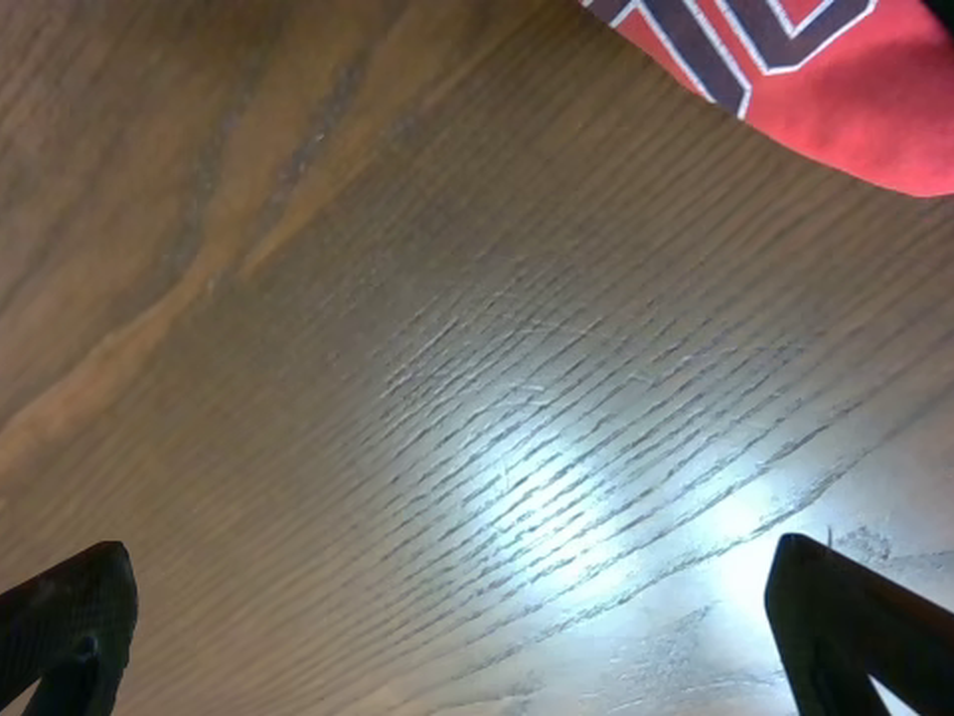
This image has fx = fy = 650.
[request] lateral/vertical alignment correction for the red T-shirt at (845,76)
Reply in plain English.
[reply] 95 mm right and 68 mm up in the end effector's frame.
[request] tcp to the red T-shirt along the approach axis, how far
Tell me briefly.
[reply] The red T-shirt: 96 mm.
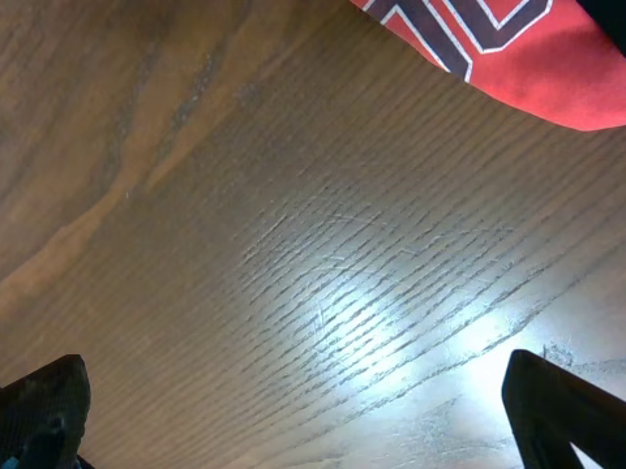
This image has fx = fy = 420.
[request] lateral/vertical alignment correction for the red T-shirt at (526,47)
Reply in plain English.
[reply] 86 mm right and 69 mm up in the end effector's frame.
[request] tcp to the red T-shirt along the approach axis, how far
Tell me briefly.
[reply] The red T-shirt: 98 mm.
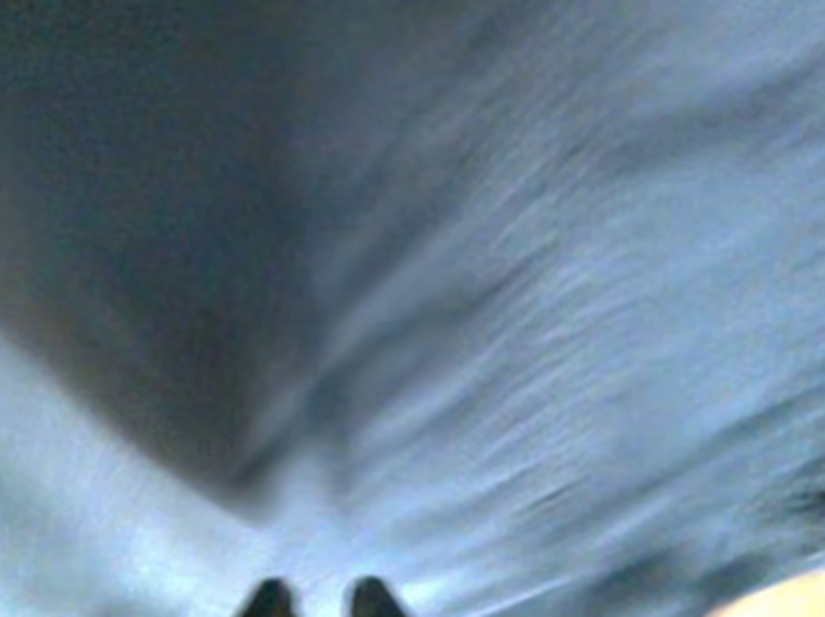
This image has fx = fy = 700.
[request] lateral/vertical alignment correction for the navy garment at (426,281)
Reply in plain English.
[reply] 22 mm right and 26 mm up in the end effector's frame.
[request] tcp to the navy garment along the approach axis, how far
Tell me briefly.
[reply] The navy garment: 62 mm.
